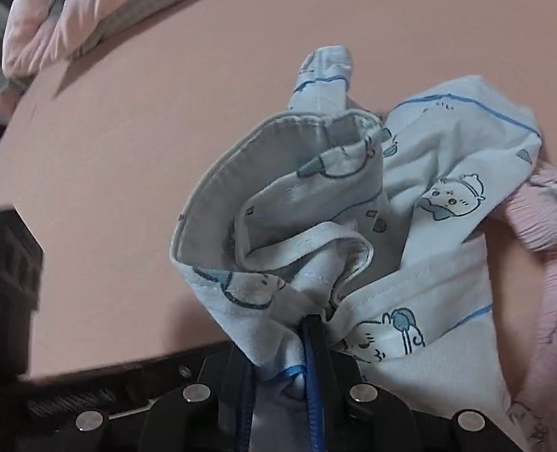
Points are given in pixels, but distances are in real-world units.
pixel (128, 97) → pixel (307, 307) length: 0.51 m
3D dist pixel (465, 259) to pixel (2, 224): 0.20 m
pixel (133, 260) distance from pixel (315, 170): 0.27 m
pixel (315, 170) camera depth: 0.14 m
